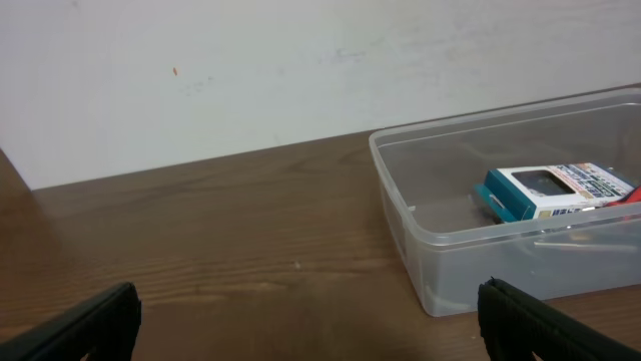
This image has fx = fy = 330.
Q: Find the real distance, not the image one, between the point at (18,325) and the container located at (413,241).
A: 412 mm
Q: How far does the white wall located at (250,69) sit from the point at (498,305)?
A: 548 mm
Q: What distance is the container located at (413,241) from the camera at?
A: 231 mm
